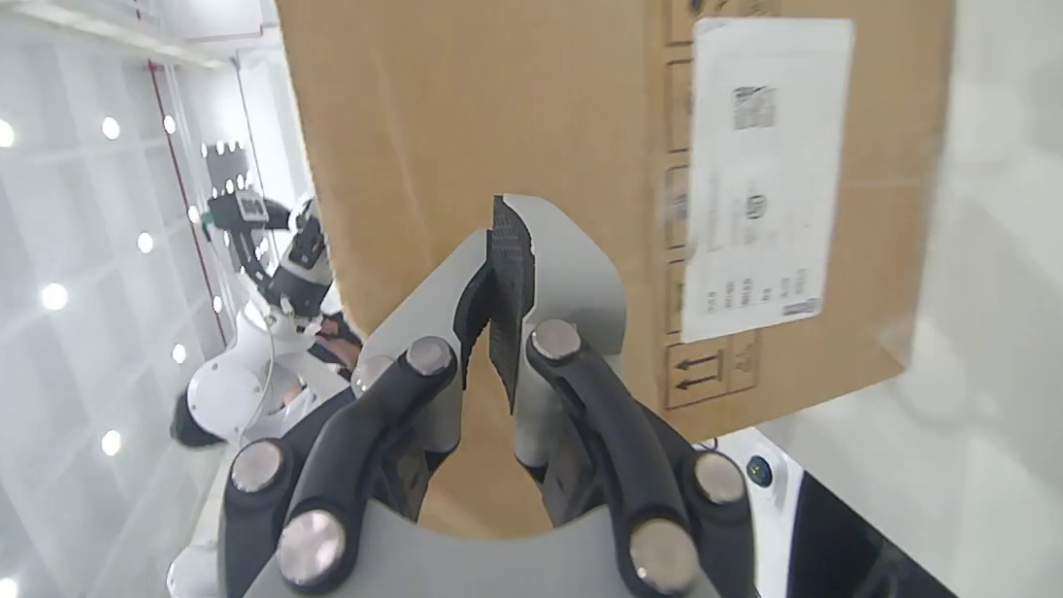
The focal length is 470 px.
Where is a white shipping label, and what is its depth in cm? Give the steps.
Location: (768, 175)
Opposite edges: (762, 327), (774, 17)
Span in the image = √((774 - 762)² + (327 - 17)²) = 310 px
Real span ≈ 13.0 cm
Distance from the camera = focal length · real span / span in the image = 470 · 13.0 / 310 = 19.7 cm
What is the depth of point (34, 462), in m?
3.676
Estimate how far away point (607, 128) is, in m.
0.166
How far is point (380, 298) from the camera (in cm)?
15.9
